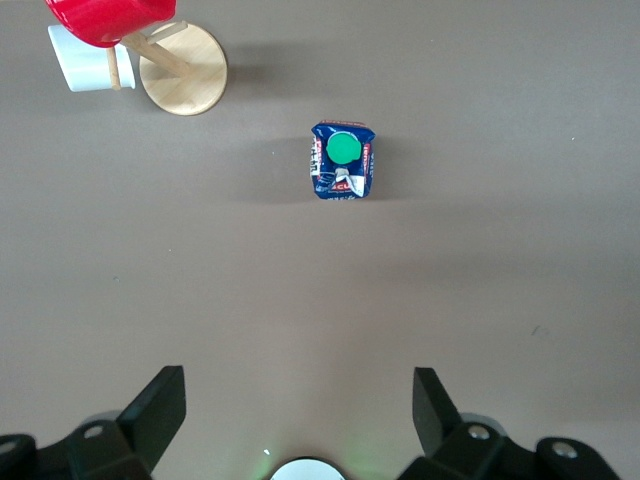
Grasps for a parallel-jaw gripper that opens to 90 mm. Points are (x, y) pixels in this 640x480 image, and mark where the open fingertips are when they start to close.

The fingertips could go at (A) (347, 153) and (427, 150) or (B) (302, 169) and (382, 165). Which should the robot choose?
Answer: B

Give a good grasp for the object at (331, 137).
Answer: [[302, 160], [382, 161]]

